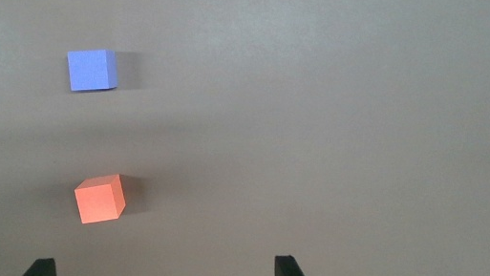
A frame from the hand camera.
Question: How far back from the lens is the square-on blue block? Round it.
Answer: 22 in.

Question: Looking at the picture, what's the actual width of the square-on blue block? Round it.
Answer: 3 in.

